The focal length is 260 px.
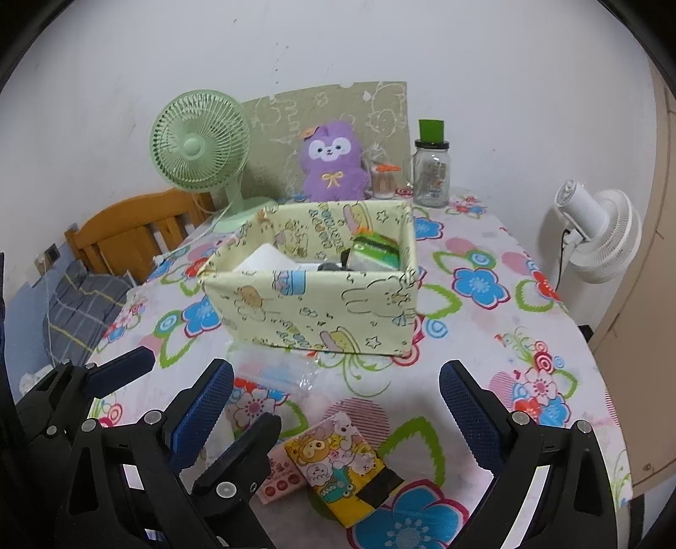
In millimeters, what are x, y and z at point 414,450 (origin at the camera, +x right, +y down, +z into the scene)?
(60, 123, 165)

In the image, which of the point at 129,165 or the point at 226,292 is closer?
the point at 226,292

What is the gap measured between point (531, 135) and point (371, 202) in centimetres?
58.2

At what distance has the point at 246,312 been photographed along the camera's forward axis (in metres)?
0.23

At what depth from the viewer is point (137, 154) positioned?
0.56 m

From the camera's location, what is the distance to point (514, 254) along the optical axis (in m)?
0.34

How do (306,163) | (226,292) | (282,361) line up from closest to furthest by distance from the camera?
1. (226,292)
2. (282,361)
3. (306,163)

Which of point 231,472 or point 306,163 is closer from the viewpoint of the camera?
point 231,472

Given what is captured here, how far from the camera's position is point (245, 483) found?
0.237 ft

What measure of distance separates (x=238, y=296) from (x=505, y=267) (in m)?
0.35

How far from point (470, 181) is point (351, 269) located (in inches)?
20.65

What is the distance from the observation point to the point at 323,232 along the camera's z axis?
0.32m

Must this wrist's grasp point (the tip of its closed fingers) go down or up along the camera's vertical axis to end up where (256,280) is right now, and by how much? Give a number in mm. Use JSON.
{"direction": "up", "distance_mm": 44}

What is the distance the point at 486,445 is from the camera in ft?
0.21

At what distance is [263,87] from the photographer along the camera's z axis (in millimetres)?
469

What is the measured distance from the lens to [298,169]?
23.95 inches

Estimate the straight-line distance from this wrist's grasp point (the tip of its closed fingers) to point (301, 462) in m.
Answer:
0.08

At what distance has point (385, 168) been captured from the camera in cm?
49.3

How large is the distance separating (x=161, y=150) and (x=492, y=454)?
23.36 inches

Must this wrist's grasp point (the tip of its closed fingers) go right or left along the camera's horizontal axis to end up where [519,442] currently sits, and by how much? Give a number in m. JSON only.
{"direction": "right", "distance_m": 0.052}

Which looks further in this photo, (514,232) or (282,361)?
(514,232)

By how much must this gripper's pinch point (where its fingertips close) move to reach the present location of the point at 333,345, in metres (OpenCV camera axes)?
(-0.003, 0.015, 0.107)

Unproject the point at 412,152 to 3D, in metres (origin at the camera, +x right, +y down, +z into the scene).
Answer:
(0.186, -0.332, 0.550)

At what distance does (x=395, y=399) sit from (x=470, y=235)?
0.32 metres

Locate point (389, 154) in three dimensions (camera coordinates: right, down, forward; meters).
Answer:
(0.129, -0.325, 0.561)

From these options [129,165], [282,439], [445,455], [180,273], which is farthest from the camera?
[129,165]

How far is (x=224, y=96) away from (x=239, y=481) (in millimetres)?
515
